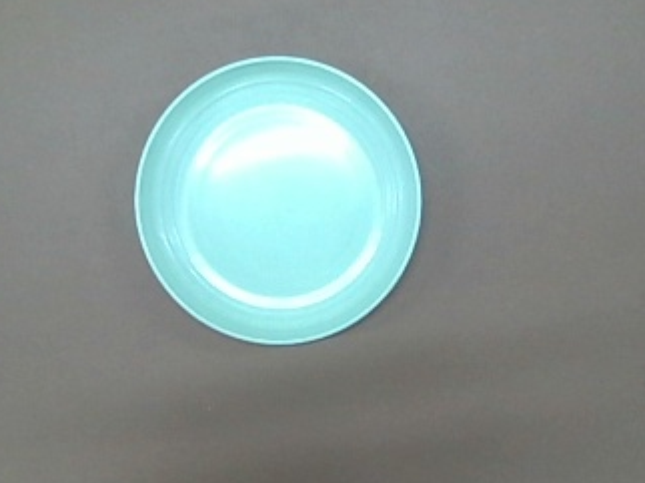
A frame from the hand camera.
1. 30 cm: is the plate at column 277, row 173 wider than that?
No.
